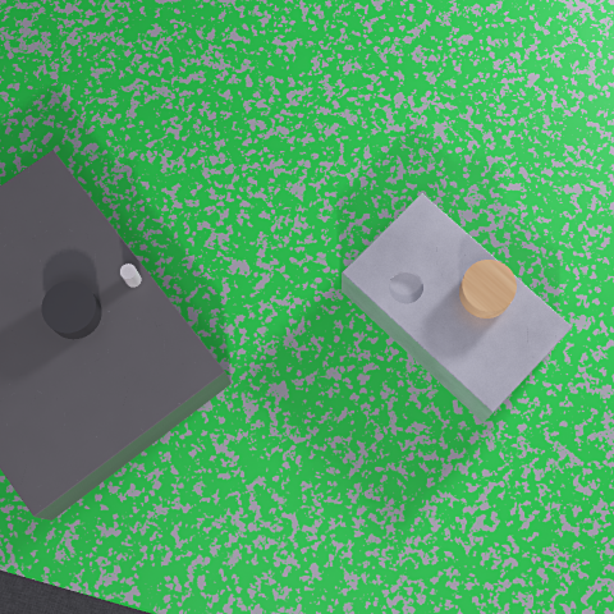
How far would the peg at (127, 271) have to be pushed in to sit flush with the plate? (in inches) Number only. 0.8
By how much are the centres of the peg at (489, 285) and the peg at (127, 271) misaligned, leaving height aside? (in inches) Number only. 9.5
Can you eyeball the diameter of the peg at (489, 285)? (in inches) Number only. 1.4
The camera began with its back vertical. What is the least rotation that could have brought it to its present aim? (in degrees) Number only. 75
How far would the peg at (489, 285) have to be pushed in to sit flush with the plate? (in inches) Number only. 0.7
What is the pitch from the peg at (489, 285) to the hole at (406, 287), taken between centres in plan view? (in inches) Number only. 2.1
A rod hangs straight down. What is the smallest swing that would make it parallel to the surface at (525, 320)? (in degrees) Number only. 90
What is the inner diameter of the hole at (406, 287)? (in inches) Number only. 0.9
